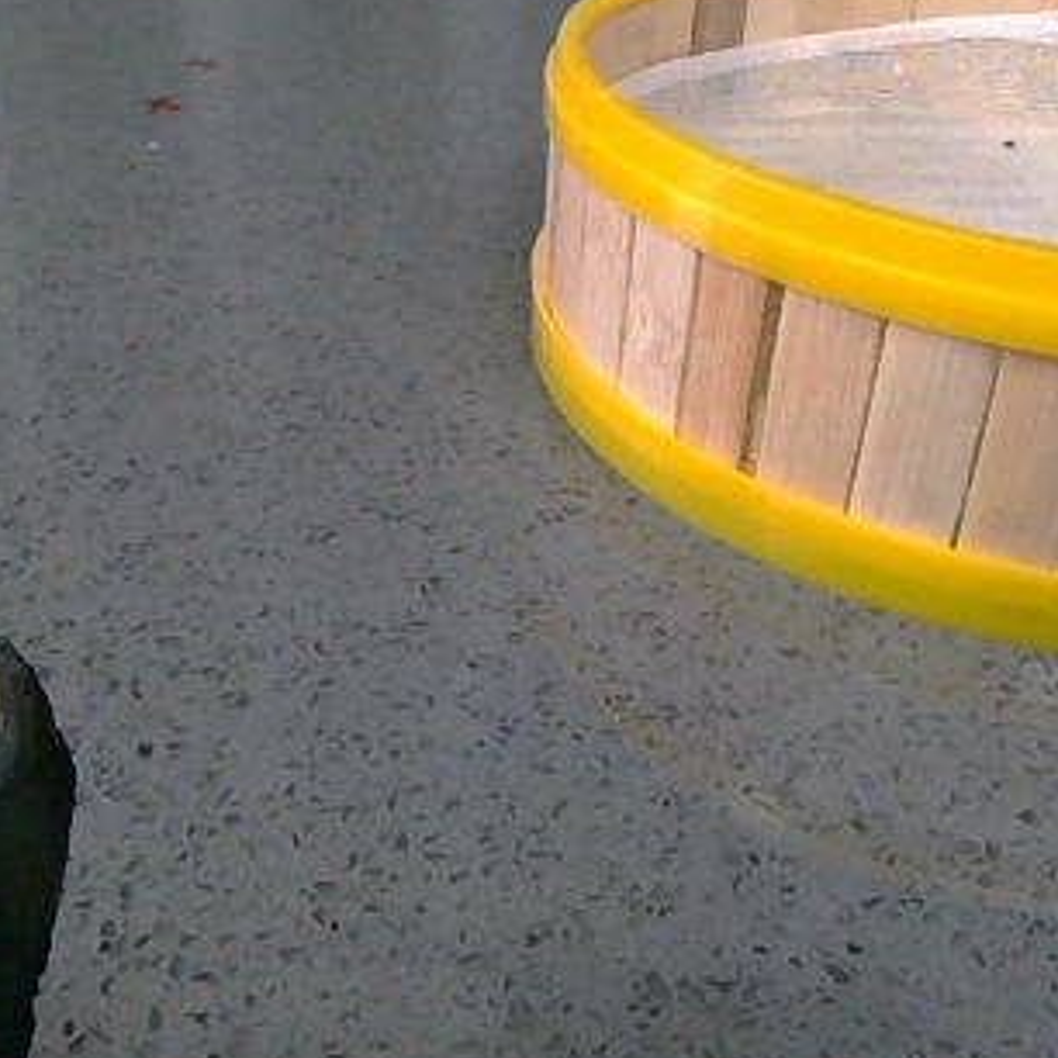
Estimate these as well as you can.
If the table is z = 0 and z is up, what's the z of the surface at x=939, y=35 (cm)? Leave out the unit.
4.6

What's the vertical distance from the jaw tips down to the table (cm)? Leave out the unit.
6.9

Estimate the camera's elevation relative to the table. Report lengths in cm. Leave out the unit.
14.0

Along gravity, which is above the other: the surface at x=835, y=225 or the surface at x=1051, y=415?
surface at x=835, y=225

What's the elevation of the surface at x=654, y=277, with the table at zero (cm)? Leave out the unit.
4.2

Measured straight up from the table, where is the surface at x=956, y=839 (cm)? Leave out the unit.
0.0

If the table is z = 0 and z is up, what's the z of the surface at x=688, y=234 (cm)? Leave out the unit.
5.4

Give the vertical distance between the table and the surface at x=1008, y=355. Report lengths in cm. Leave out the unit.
5.0

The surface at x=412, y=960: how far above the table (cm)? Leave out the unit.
0.0

